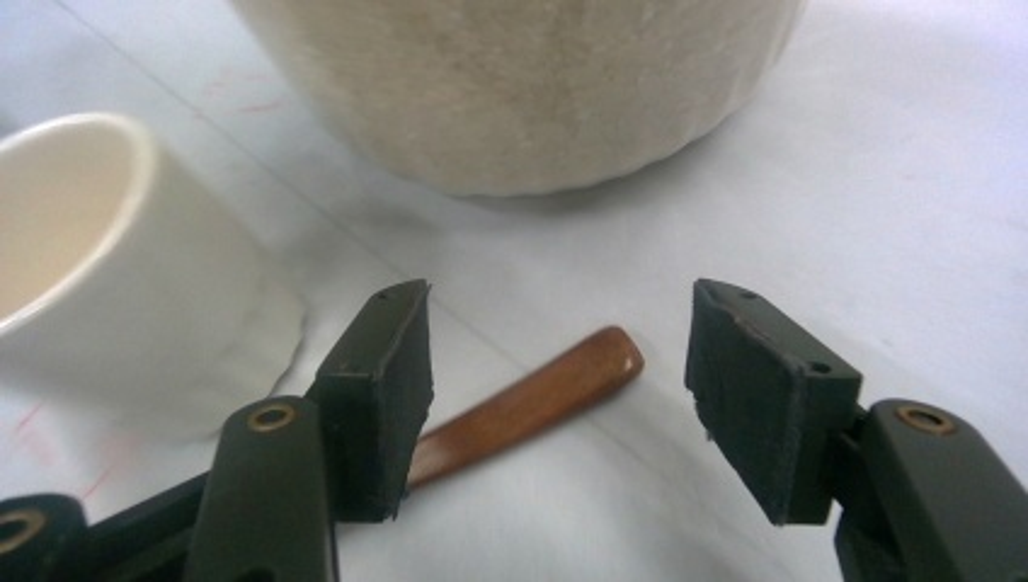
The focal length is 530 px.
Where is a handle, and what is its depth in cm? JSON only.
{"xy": [597, 367], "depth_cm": 13.4}
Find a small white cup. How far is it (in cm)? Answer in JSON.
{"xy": [151, 309], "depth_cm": 11.0}
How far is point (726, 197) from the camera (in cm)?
15.8
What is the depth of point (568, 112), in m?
0.121
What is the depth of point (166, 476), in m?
0.150
